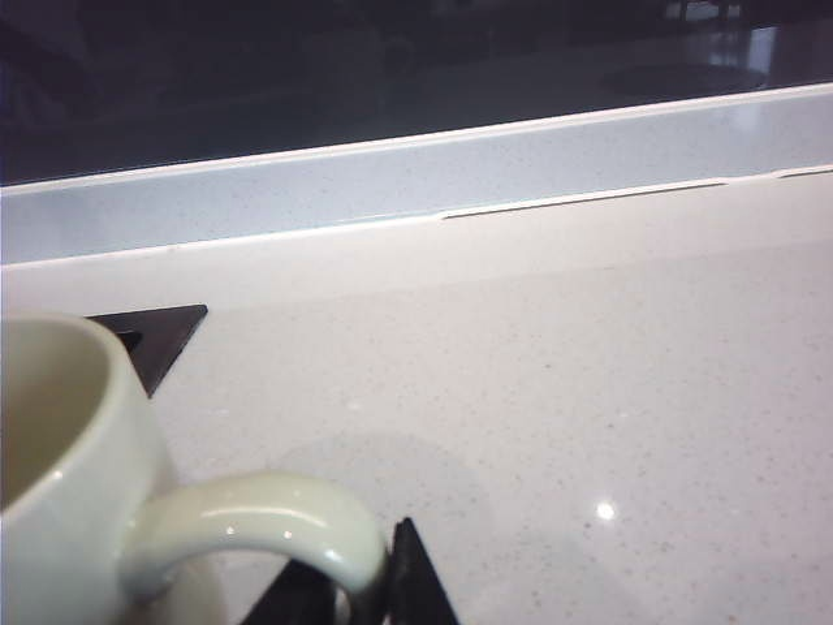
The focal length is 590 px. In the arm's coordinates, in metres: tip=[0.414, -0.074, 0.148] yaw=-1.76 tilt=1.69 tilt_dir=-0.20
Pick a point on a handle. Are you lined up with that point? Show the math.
Handle: pixel (300, 517)
Where the gripper would land if it went straight down: (368, 541)
Offset right in the picture ≈ -0.008 m
Offset up in the picture ≈ -0.006 m, after correcting for the viewing angle (in raw pixels, the point is above the landing spot)
Picture right, in the arm's axes = (cos(yaw), sin(yaw)) = (cos(-1.76), sin(-1.76)) = (-0.188, -0.982)
Picture up, in the arm's axes = (-sin(yaw), cos(yaw)) = (0.982, -0.188)
Move = offset right · picture right + offset up · picture up = -0.008 · (-0.188, -0.982) + (-0.006) · (0.982, -0.188) = (-0.004, 0.009) m
New position = tip + move = (0.414, -0.074) + (-0.004, 0.009) = (0.410, -0.065) m
Distance to move = √((-0.004)² + 0.009²) = 0.010 m
Lined up (within 0.02 m)? 0.010 < 0.02, so yes
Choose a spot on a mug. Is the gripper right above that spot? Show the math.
Mug: pixel (106, 543)
Where the gripper would land if it went straight down: (368, 541)
Offset right in the picture ≈ -0.035 m
Offset up in the picture ≈ -0.009 m
Picture right, in the arm's axes = (cos(yaw), sin(yaw)) = (cos(-1.76), sin(-1.76)) = (-0.188, -0.982)
Picture up, in the arm's axes = (-sin(yaw), cos(yaw)) = (0.982, -0.188)
Move = offset right · picture right + offset up · picture up = -0.035 · (-0.188, -0.982) + (-0.009) · (0.982, -0.188) = (-0.002, 0.036) m
New position = tip + move = (0.414, -0.074) + (-0.002, 0.036) = (0.412, -0.038) m
Distance to move = √((-0.002)² + 0.036²) = 0.036 m
Lined up (within 0.02 m)? 0.036 ≥ 0.02, so no
